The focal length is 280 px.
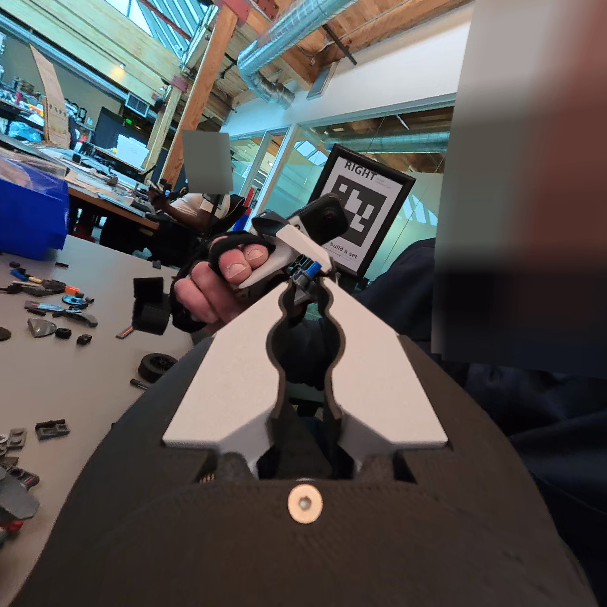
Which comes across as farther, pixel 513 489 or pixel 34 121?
pixel 34 121

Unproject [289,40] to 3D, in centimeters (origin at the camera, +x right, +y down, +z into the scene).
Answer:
(-12.7, -259.1, 284.4)

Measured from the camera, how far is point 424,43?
2.581 metres

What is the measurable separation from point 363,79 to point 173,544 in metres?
4.027

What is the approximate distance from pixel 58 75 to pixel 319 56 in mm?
4558

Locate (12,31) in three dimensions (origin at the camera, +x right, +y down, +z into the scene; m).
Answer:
(-4.430, -4.126, 4.460)

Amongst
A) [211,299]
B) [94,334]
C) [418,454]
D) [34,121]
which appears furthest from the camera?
[34,121]

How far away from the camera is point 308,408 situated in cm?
64.1

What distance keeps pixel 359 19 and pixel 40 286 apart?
431.6 cm

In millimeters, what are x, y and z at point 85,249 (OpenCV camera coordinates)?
(-433, -105, 567)

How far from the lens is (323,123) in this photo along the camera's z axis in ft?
12.077

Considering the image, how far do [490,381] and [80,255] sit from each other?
2.239 ft

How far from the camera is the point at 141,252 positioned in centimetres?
260.6

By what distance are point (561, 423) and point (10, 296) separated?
0.581 meters

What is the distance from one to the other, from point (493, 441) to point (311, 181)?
5299 millimetres

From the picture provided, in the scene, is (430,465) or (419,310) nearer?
(430,465)

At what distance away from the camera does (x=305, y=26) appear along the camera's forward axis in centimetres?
256.2

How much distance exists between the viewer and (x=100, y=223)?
2038mm

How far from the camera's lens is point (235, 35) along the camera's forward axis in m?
4.024

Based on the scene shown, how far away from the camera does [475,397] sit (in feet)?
0.949

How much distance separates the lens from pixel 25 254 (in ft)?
1.389

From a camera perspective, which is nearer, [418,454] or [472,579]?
[472,579]

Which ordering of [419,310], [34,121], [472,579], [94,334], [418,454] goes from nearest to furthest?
[472,579]
[418,454]
[94,334]
[419,310]
[34,121]
